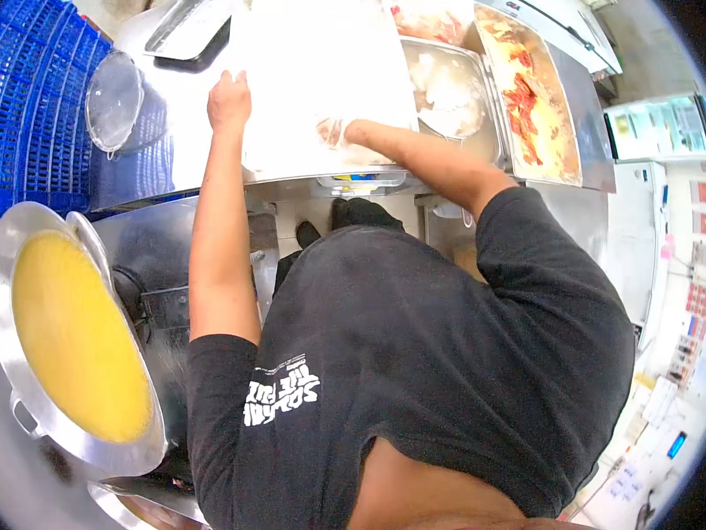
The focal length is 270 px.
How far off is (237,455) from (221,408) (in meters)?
0.04

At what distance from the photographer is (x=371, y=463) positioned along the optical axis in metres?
0.15

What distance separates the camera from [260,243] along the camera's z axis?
50.07 inches

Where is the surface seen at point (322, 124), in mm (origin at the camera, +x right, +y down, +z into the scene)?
(-50, -251, 435)

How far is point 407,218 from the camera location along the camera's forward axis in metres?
1.54

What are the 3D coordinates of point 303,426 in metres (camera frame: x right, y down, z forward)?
(-0.035, 0.124, 0.179)

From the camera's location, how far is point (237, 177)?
322 millimetres

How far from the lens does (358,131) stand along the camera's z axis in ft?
1.26

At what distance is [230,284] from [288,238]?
3.534ft

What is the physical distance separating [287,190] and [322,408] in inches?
53.75

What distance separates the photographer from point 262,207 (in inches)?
52.27

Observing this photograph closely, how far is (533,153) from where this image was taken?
59.4 cm

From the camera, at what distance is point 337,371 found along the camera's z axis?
21.2 centimetres

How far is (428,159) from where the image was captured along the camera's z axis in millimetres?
333

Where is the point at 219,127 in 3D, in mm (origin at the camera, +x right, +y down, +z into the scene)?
(-191, -203, 323)
